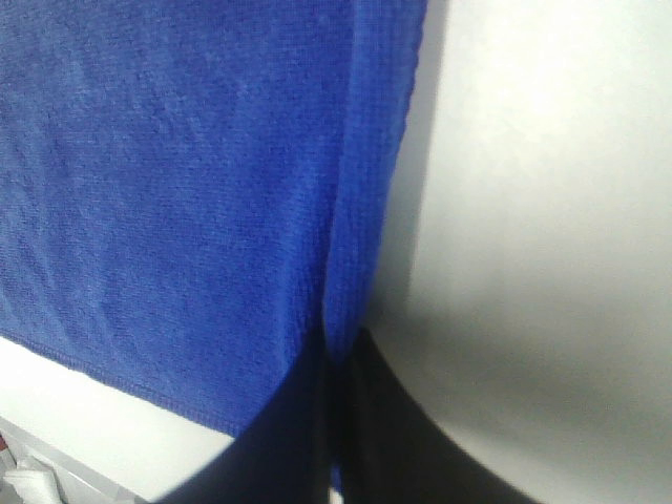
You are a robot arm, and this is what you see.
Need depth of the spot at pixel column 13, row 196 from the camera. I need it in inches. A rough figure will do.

Approx. 6 inches

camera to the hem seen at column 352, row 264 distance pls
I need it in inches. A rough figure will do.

Approx. 4 inches

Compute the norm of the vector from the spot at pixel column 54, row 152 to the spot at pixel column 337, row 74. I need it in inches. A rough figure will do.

Approx. 3 inches

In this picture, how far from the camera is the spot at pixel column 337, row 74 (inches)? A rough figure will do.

Approx. 4 inches

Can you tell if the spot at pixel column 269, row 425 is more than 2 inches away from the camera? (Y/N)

Y

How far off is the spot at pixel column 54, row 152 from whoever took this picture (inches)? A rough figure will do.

Approx. 5 inches

